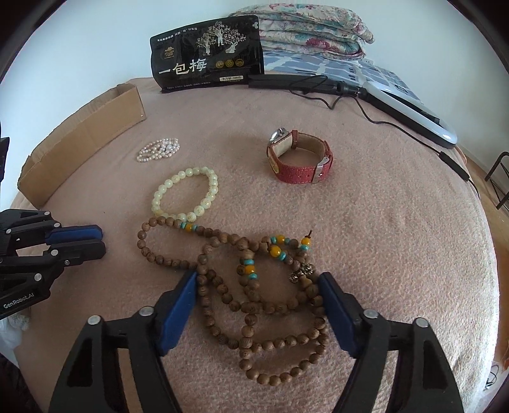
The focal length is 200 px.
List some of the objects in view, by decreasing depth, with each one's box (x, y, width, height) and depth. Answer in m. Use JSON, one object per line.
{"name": "white pearl bracelet", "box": [136, 138, 44, 24], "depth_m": 0.194}
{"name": "red leather strap watch", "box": [267, 128, 66, 56], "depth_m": 0.164}
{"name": "brown wooden bead necklace", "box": [137, 216, 192, 170], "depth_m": 0.122}

